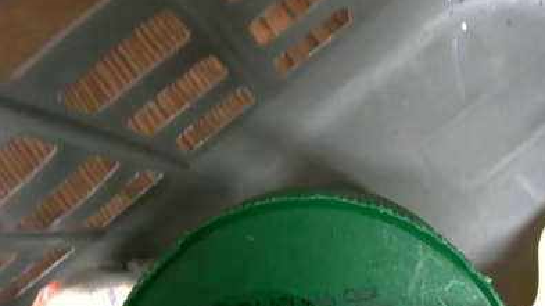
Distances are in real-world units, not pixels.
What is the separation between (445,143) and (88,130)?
10.4 centimetres

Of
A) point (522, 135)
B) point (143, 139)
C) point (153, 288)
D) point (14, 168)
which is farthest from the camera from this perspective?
point (522, 135)

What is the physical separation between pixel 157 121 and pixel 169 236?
0.06 m

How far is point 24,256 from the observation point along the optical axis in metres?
0.13

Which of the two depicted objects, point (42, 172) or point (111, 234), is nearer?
point (42, 172)

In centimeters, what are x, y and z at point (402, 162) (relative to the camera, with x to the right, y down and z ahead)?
(4.3, 0.3, 14.4)

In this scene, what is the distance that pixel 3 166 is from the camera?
90mm

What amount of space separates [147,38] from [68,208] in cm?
5.8

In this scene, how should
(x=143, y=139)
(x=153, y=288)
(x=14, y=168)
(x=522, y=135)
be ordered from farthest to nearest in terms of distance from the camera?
(x=522, y=135) > (x=143, y=139) > (x=14, y=168) > (x=153, y=288)

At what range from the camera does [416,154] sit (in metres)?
0.14

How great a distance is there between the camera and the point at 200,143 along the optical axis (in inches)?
5.38

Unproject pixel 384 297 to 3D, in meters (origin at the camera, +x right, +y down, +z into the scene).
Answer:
(0.016, 0.020, 0.060)

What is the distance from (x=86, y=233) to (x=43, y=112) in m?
0.07

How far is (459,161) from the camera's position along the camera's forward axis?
14.0 cm

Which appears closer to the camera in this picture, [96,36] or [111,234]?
[96,36]

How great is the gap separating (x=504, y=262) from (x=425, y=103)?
5.7 cm

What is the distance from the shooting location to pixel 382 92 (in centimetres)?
14.7

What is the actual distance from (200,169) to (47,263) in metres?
0.05

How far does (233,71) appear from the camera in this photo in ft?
0.38

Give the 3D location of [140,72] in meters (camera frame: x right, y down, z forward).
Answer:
(-0.026, -0.016, 0.093)

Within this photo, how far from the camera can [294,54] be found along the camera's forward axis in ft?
0.42

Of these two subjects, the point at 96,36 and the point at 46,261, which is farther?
the point at 46,261

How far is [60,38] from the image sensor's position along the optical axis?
0.07 metres
